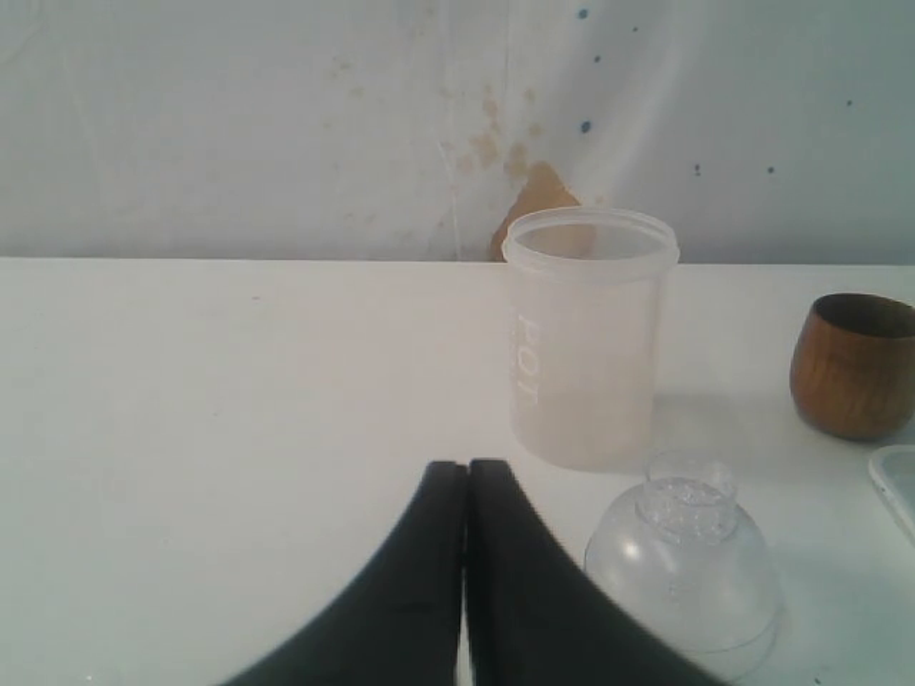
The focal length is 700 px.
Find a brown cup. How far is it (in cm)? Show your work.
Pixel: (857, 366)
Endpoints: (852, 293), (852, 440)
Span in the image = 440 − 293 = 147 px
Physical span ≈ 9.6 cm
Distance = focal length × physical span ÷ span in the image = 700 × 9.6 ÷ 147 = 45.7 cm
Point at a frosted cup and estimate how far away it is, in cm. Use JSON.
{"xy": [589, 355], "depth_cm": 39.3}
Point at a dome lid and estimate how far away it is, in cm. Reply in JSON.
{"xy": [686, 560], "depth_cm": 30.1}
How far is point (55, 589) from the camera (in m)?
0.36
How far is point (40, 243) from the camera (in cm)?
80.3
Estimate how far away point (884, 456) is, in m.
0.42
